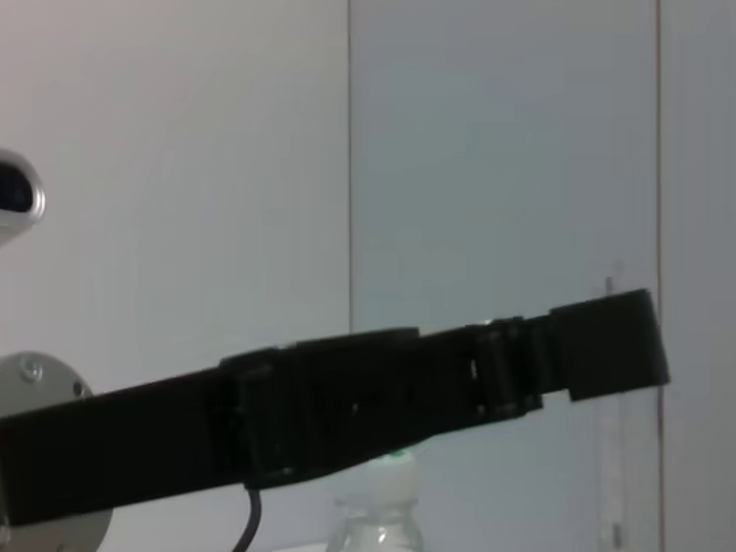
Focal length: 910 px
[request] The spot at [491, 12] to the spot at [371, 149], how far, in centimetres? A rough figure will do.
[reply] roughly 20 cm
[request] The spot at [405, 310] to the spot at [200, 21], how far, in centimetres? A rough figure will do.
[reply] roughly 31 cm
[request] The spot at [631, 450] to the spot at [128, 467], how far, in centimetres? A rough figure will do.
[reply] roughly 46 cm
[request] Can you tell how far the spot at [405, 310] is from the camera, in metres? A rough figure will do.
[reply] Roughly 0.81 m from the viewpoint.
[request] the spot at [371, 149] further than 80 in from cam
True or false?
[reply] False.
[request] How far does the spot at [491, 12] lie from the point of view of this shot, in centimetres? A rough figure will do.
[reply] Its depth is about 70 cm.
